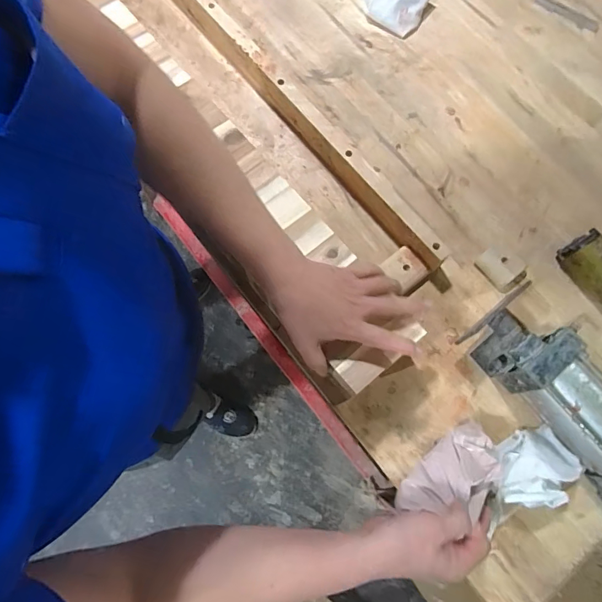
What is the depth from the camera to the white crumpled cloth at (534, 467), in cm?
46.7
